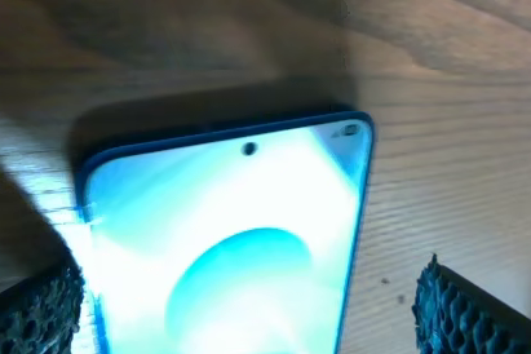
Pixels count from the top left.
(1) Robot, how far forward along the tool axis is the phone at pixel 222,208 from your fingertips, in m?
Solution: I'd say 0.010m.
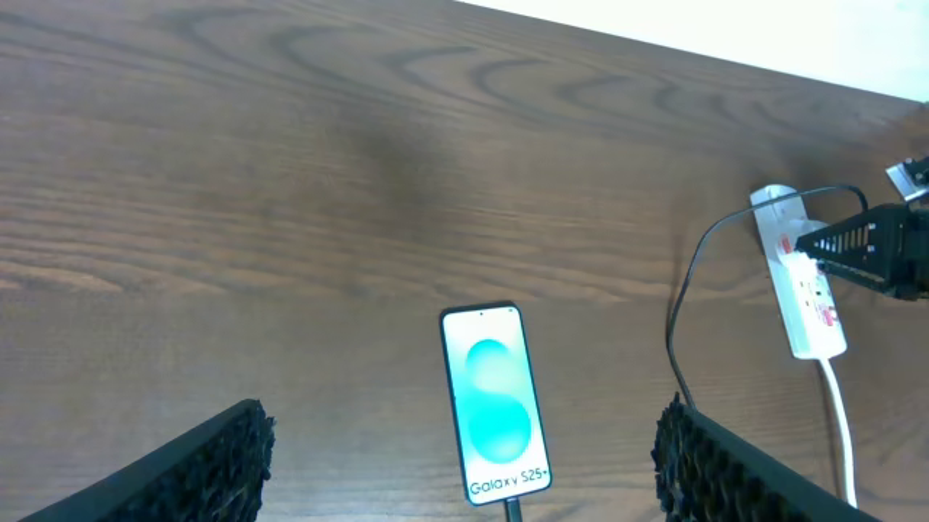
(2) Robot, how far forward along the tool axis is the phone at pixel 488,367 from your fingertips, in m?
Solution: I'd say 0.255m.
